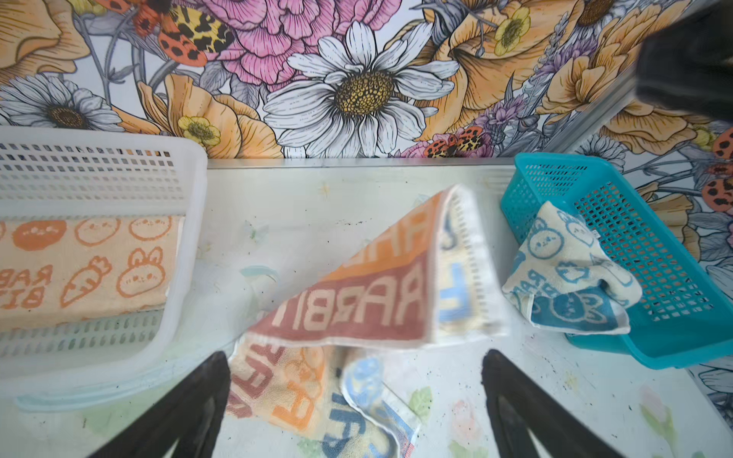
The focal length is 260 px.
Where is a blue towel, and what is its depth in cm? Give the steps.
Pixel: (567, 274)
Opposite edges: (554, 329), (599, 242)
Apparent size = √((599 - 554)² + (329 - 242)²) = 98 px
True size ≈ 14.2 cm
Distance = focal length · true size / apparent size = 260 · 14.2 / 98 = 37.7 cm
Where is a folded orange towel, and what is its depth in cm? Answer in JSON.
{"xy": [86, 266], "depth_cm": 31.7}
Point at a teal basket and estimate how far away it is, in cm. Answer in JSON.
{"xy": [655, 253], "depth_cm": 47.8}
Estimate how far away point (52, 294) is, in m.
0.29
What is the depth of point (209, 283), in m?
0.36
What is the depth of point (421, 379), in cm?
35.0
